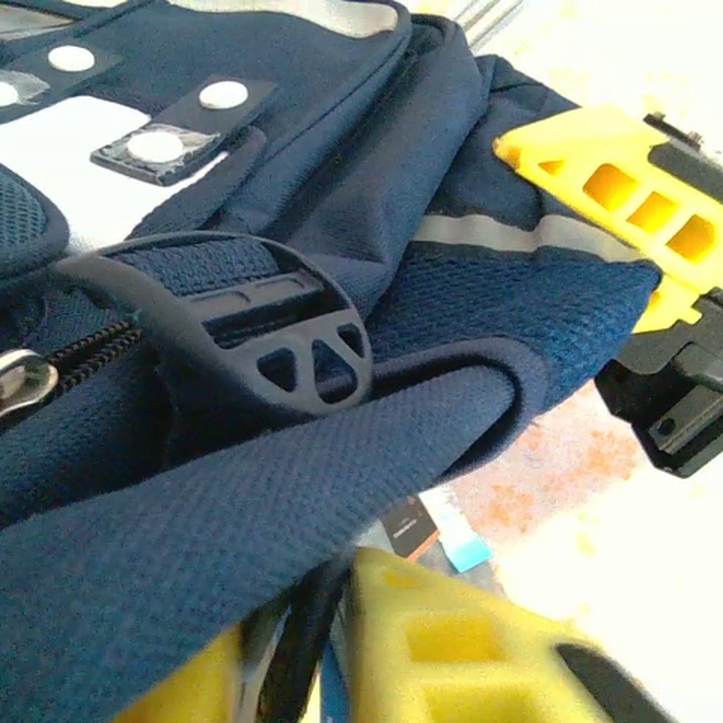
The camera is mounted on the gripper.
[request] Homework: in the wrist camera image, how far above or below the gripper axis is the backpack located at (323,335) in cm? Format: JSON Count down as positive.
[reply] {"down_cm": -2.9}
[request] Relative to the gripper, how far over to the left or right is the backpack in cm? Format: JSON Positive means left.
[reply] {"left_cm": -0.4}
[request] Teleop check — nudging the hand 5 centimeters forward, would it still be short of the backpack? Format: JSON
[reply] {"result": false}
